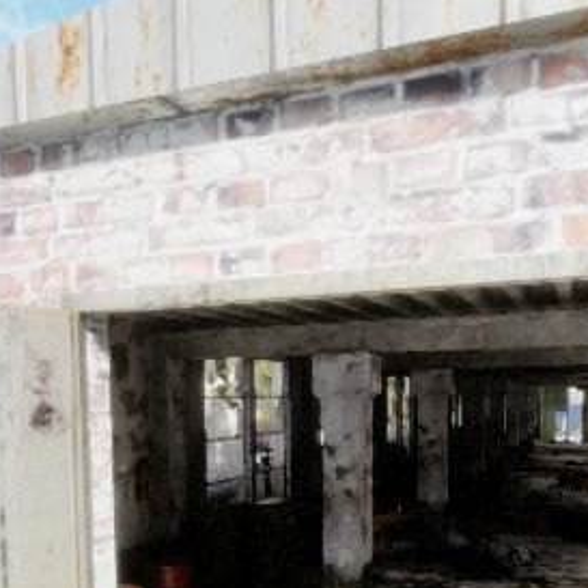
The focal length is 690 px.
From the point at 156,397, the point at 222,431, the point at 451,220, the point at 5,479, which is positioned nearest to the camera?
the point at 451,220

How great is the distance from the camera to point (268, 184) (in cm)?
384

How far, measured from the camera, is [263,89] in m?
3.82

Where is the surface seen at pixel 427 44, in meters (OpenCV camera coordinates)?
(0.60, -1.06, 3.38)

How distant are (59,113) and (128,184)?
1.64 feet

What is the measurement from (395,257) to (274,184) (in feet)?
2.55

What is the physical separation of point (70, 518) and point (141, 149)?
7.11 ft

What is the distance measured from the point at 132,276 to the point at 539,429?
47.8 metres

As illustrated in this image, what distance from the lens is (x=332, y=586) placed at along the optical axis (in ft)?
29.0

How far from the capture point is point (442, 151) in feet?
11.5

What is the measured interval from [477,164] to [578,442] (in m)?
50.1

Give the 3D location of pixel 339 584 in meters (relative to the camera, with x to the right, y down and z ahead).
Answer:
(0.62, 3.98, 8.82)

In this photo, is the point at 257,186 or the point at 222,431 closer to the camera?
the point at 257,186

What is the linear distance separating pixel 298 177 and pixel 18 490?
229 centimetres

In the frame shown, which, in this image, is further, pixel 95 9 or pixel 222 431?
pixel 222 431

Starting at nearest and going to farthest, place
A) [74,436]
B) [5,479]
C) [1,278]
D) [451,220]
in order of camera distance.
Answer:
1. [451,220]
2. [5,479]
3. [74,436]
4. [1,278]

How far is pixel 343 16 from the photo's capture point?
352 centimetres

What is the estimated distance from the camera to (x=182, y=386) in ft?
35.1

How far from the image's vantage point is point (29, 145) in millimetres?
4512

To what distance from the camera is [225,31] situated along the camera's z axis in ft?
12.3

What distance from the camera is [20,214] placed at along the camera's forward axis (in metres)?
4.49

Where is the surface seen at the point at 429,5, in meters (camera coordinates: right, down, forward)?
(0.60, -1.21, 3.36)

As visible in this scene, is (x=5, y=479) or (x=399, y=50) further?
(x=5, y=479)
